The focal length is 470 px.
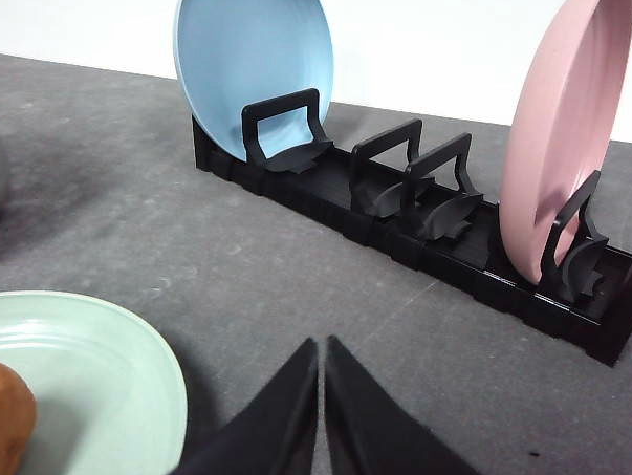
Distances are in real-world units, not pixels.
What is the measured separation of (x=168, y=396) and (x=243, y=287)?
11.0 cm

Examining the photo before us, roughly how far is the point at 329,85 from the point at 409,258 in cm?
25.6

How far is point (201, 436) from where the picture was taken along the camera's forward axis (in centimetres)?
23.5

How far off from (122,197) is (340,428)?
39.1 centimetres

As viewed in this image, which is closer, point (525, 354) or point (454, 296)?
point (525, 354)

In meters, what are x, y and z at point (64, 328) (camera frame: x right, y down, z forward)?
(-0.143, 0.052, 0.271)

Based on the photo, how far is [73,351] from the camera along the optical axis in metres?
0.265

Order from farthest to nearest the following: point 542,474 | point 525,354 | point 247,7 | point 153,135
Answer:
point 153,135, point 247,7, point 525,354, point 542,474

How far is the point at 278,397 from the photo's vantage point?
91 millimetres

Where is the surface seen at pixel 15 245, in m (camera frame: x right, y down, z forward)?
(-0.225, 0.006, 0.359)

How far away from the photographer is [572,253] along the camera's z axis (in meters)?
0.350

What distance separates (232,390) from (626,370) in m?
0.237

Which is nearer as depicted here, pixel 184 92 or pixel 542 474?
pixel 542 474

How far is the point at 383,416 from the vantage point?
0.275ft

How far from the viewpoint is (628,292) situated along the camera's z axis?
0.276m

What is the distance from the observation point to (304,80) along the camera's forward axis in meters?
0.522

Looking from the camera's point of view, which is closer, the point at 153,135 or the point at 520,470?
the point at 520,470

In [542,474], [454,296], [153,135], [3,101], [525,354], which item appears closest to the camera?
[542,474]

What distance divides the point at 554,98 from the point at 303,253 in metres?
0.207

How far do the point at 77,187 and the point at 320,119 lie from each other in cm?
25.4

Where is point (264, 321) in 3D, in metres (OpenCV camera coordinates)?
(-0.033, 0.054, 0.306)

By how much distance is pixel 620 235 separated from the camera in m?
0.431

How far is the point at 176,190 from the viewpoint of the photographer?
0.450m
